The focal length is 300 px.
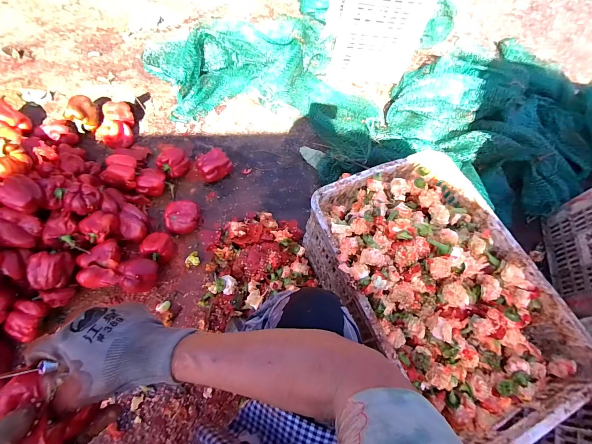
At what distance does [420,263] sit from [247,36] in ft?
2.860

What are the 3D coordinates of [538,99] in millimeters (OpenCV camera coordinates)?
(817, -413, 1005)

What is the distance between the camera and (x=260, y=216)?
2.619 feet

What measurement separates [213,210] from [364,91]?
2.283 ft

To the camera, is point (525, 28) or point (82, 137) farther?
point (525, 28)

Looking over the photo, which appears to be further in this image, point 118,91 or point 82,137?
point 118,91

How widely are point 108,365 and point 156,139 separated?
751 mm

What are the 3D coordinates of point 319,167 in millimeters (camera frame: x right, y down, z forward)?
(71, -166, 913)

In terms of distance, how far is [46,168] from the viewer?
1.933ft

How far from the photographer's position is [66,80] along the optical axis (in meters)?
0.798

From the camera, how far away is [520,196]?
87.8 centimetres

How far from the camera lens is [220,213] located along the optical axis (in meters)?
0.806

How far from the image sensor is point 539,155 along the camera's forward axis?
2.800 feet

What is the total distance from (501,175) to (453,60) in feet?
1.312

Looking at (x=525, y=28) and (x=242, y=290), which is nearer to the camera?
(x=242, y=290)

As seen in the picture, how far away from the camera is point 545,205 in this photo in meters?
0.824

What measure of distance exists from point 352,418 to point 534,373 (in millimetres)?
476

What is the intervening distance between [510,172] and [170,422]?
42.44 inches

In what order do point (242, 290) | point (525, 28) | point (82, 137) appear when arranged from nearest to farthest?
point (242, 290) → point (82, 137) → point (525, 28)

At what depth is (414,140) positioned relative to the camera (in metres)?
0.910

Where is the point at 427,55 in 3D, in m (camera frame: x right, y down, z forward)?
(0.496, -0.627, 1.128)

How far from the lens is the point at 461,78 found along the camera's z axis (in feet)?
3.017

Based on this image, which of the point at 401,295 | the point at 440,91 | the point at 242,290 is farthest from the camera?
the point at 440,91
